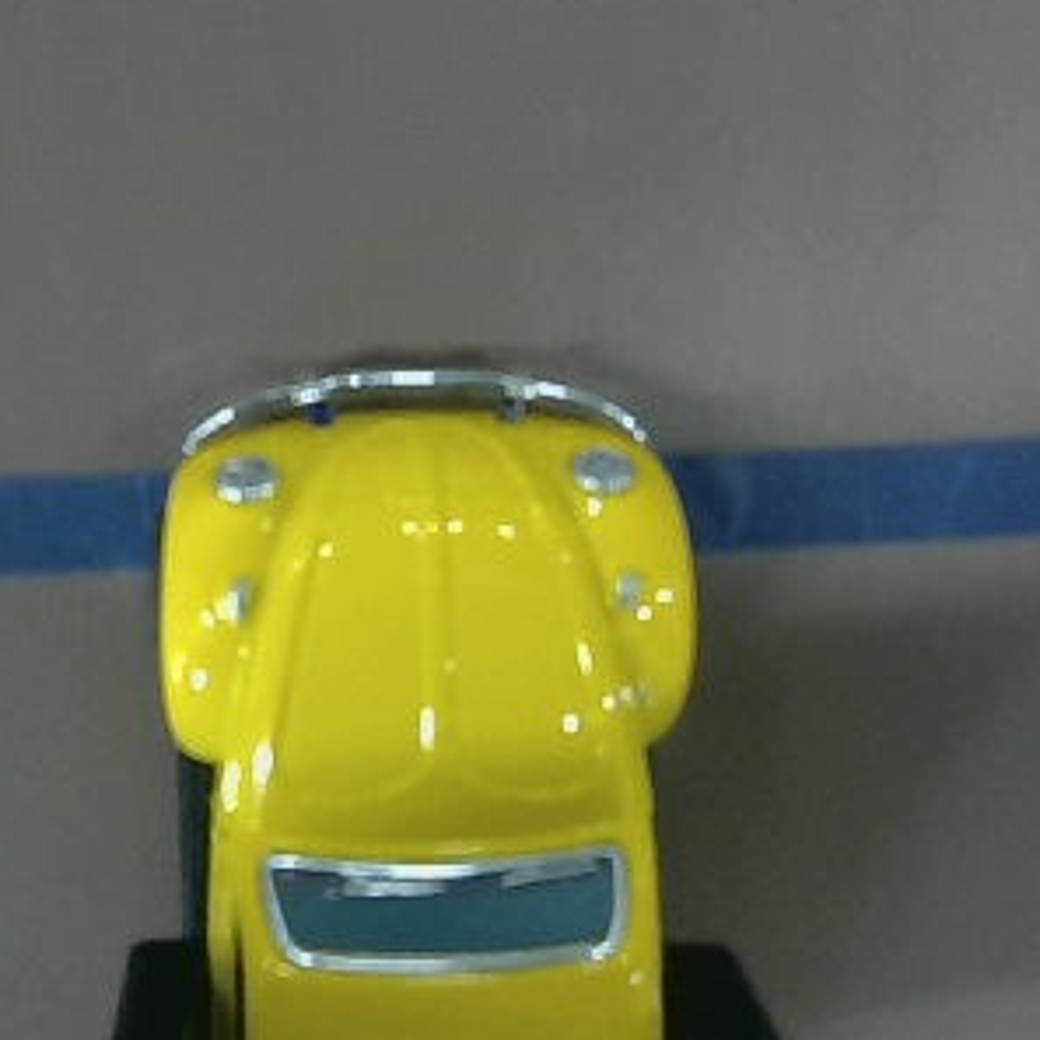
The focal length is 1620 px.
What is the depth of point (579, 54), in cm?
16.0
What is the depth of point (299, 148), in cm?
16.0
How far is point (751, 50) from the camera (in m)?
0.160
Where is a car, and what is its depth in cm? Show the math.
Position in the image: (428, 593)
Edges: (208, 829), (653, 829)
Apparent span = 653 - 208 = 445 px
Actual span ≈ 3.8 cm
Distance from the camera = focal length × actual span / apparent span = 1620 × 3.8 / 445 = 13.8 cm
